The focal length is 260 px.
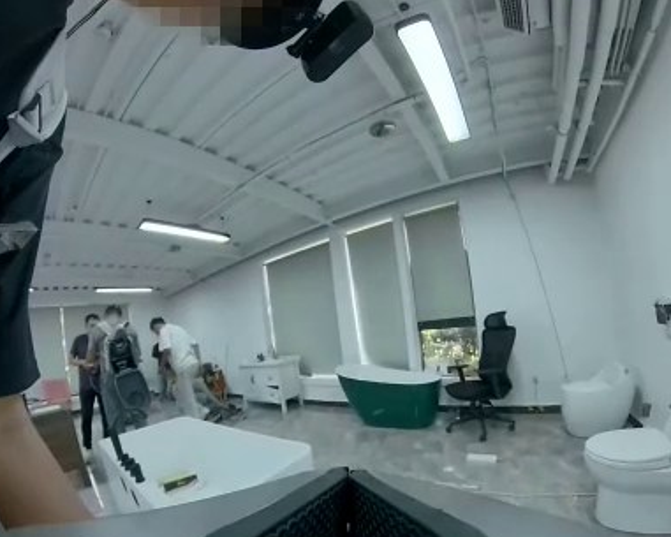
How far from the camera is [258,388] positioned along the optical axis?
375.0 centimetres

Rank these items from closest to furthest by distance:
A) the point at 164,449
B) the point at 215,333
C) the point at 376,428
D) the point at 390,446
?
the point at 164,449, the point at 390,446, the point at 376,428, the point at 215,333

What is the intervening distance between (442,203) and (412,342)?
176.1cm

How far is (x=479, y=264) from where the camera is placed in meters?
2.809

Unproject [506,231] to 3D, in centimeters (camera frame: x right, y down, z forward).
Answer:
(186.7, -49.0, 270.3)

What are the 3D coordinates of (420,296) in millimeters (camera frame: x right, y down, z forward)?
(1057, 327, 3237)

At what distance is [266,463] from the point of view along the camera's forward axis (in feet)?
3.413

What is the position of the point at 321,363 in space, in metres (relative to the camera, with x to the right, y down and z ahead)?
(-0.225, 1.429, 3.849)

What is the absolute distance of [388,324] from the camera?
3388mm

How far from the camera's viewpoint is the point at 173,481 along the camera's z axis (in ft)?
4.062

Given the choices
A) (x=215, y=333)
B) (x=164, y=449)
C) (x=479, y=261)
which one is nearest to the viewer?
(x=164, y=449)

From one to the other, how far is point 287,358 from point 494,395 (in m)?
2.905

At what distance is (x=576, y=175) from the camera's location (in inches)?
92.42

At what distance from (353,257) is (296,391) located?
2.190 m

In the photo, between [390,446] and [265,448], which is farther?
[390,446]

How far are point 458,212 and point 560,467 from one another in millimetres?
2794

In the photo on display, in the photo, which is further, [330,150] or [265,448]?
[330,150]

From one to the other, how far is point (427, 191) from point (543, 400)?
2.800 m

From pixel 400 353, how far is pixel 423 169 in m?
2.251

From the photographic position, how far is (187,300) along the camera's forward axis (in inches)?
233.98

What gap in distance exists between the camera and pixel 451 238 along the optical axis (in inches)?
122.39

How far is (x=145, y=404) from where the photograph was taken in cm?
222.7
